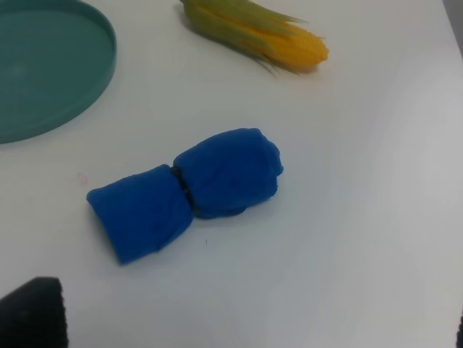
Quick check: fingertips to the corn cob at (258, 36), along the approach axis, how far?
To be level with the corn cob at (258, 36), the gripper must still advance 43.2 centimeters.
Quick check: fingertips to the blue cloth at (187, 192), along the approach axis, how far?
To be level with the blue cloth at (187, 192), the gripper must still advance 26.3 centimeters.
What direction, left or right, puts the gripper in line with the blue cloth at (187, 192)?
The blue cloth at (187, 192) lies to the gripper's left.
